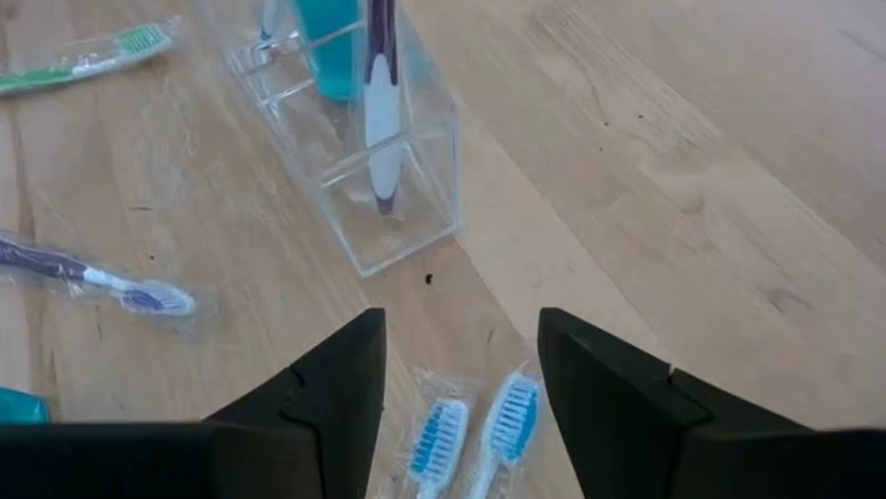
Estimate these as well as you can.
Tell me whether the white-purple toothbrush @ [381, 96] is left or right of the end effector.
left
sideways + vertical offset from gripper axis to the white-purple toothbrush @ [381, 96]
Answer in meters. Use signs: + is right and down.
(-0.024, -0.044)
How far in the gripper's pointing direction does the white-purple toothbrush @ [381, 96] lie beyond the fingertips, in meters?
0.099
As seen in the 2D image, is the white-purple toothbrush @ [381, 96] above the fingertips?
yes
